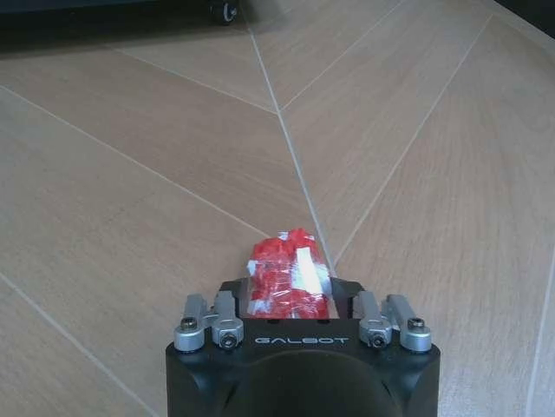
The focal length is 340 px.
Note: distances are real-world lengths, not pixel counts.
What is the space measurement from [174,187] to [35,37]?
1.093 feet

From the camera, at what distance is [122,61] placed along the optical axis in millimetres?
405

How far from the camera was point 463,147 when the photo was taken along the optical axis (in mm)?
343

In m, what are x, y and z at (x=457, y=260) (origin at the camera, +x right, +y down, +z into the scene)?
(0.138, 0.037, 0.252)

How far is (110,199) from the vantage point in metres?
0.269

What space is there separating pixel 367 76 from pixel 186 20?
27.0cm

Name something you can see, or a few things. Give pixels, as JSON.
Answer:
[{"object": "red-and-white scrap", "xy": [288, 281]}]

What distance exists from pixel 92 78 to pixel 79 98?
38 mm

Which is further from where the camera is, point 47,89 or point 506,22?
point 506,22

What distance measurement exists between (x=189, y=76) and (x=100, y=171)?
0.546ft

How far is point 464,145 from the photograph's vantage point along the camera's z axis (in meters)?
0.345

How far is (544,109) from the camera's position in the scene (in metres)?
0.402

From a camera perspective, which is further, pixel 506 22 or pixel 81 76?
pixel 506 22

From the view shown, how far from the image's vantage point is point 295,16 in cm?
51.2

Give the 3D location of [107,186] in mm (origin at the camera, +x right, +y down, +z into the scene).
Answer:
(-136, -20, 278)

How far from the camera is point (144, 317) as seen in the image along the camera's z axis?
0.212 meters

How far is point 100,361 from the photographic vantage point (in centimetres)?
19.5
